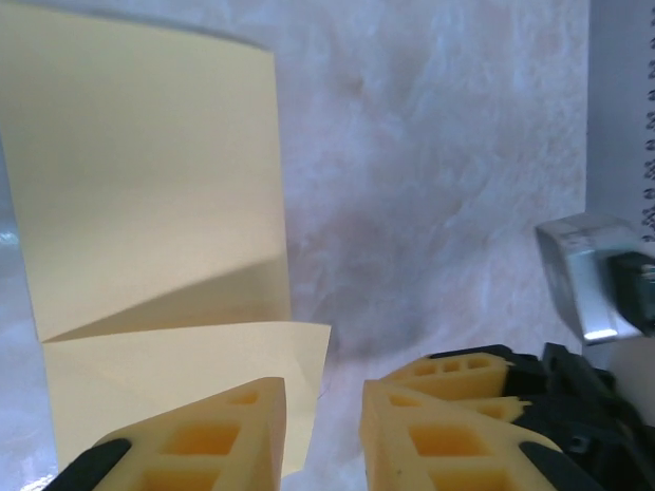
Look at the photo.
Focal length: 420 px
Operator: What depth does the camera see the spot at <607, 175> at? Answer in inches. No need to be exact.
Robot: 21
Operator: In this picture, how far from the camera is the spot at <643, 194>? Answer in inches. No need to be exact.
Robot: 21
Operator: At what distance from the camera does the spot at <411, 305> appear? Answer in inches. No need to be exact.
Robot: 10
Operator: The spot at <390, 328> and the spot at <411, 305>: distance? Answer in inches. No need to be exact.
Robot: 1
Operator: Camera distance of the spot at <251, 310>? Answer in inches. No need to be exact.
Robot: 7
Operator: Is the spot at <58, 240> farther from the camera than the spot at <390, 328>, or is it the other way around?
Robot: spot at <390, 328>
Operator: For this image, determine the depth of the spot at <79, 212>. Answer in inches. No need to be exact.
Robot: 5
